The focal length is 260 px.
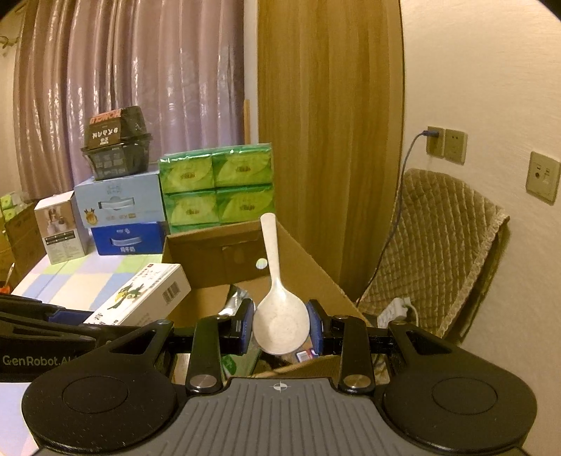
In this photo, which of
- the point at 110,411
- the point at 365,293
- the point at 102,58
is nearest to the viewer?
the point at 110,411

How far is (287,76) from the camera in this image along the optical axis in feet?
2.15

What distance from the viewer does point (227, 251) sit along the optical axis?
492 mm

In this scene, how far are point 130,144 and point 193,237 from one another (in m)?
0.30

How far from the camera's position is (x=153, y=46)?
1.12m

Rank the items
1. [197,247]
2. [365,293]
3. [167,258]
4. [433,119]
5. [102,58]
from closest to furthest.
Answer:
[167,258]
[197,247]
[433,119]
[365,293]
[102,58]

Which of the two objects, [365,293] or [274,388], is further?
[365,293]

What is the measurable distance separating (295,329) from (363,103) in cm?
81.4

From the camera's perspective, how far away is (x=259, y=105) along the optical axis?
68.6cm

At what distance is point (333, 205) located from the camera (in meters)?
0.87

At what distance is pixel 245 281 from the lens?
0.53 metres

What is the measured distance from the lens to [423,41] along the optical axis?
1.779 ft

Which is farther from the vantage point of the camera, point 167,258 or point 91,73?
point 91,73

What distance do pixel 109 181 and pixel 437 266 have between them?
86.8cm

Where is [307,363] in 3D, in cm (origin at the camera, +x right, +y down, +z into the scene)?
(2.4, 10.3, 20.8)

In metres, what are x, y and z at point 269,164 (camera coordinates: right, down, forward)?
(-0.022, -0.169, 0.551)

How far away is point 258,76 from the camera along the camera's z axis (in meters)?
0.65

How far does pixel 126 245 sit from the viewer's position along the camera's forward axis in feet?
2.04

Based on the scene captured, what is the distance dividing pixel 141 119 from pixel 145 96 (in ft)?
3.37

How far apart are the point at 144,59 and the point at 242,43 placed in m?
0.61

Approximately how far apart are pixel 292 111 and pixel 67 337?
30.18 inches

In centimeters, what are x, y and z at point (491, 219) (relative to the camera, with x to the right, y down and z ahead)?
(45.0, -4.9, 42.0)

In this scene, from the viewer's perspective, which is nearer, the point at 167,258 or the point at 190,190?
the point at 167,258
